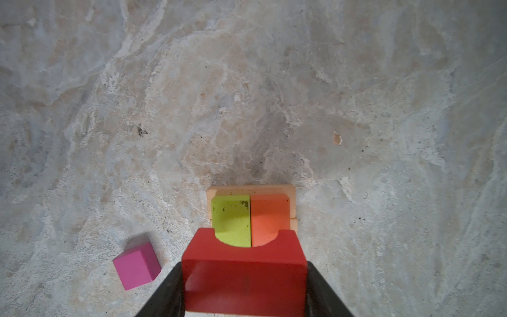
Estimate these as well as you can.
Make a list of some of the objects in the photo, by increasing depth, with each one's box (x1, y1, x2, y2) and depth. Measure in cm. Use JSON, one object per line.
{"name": "orange block", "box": [250, 194, 290, 247], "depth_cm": 13.4}
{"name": "green block", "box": [211, 195, 251, 247], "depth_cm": 13.6}
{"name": "wooden tray", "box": [206, 184, 298, 234], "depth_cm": 14.7}
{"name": "magenta cube", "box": [113, 242, 161, 290], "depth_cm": 16.1}

